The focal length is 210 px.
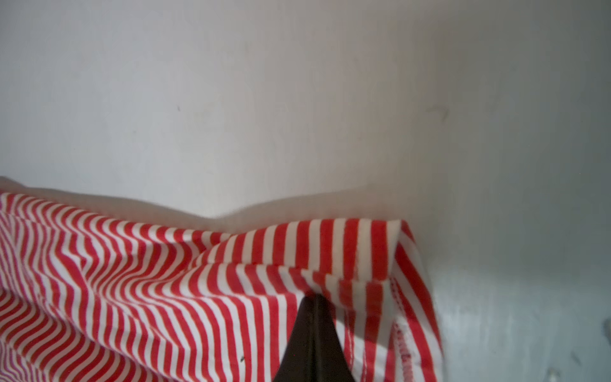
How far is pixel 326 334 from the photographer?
0.070m

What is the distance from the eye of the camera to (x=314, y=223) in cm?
8.1

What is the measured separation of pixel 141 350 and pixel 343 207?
154mm

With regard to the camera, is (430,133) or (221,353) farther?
(221,353)

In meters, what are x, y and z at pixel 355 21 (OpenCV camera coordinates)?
(0.013, -0.047, 0.065)

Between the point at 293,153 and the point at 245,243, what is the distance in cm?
4.1

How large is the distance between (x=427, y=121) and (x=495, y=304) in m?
0.064

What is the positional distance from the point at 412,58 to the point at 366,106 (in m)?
0.018

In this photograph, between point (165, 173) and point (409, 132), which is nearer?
point (409, 132)

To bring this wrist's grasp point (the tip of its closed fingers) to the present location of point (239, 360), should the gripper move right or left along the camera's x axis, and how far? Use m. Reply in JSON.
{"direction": "left", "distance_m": 0.038}

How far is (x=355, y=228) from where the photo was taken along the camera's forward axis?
2.98 inches

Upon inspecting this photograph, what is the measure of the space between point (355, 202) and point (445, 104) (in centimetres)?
4.0

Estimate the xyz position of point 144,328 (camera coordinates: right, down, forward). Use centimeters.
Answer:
(-9.9, 7.9, 12.6)

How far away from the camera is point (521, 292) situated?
7.0cm

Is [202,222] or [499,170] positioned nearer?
[499,170]

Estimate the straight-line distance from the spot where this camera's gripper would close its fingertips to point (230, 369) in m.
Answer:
0.065

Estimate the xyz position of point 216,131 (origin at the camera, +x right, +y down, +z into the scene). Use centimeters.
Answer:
(-3.9, -2.1, 8.7)

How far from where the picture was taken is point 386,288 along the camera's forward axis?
0.074m

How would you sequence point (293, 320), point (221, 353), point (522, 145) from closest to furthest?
point (522, 145) → point (293, 320) → point (221, 353)

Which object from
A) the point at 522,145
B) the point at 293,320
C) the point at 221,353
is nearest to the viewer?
the point at 522,145

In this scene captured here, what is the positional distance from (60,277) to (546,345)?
0.786ft

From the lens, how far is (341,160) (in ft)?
0.249

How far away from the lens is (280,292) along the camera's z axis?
88 millimetres

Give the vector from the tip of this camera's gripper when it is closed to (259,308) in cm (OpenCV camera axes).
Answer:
(-2.3, 0.1, 0.1)

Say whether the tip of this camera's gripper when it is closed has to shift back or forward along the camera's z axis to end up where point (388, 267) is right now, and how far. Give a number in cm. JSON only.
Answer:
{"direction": "back", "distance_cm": 2.2}

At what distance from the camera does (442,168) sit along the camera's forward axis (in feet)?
0.222

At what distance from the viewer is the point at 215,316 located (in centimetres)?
10.6
